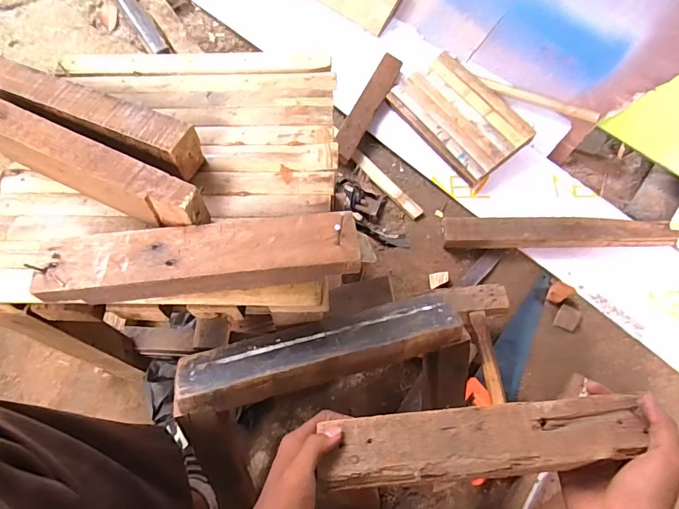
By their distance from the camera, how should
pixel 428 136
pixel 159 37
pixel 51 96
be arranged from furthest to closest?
pixel 159 37, pixel 428 136, pixel 51 96

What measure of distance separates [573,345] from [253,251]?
73.3 centimetres

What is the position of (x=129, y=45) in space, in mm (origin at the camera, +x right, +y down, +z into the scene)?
(-635, -634, 1294)

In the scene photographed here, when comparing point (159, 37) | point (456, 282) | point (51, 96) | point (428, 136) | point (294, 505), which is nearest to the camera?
point (294, 505)

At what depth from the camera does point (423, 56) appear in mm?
1111

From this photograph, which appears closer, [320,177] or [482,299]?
[320,177]

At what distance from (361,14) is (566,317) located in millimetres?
978

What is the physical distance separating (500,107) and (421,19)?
370mm

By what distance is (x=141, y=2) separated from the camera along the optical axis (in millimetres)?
1354

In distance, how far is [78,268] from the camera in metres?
0.404

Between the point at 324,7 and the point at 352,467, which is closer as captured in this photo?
the point at 352,467

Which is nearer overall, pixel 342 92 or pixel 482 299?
pixel 482 299

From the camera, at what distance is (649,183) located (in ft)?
3.409

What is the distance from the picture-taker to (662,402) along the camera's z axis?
819mm

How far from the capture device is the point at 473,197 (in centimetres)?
99.6

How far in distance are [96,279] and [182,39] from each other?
1073 millimetres

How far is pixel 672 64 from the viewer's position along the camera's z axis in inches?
36.50

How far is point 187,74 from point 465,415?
54.8 centimetres

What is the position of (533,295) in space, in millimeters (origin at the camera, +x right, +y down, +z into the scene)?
(416, 89, 916)

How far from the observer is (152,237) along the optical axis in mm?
418

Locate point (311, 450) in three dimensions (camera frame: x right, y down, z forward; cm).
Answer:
(-2.3, 16.6, 36.0)

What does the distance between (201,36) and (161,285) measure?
3.883ft

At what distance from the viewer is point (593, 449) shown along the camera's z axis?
36.9cm
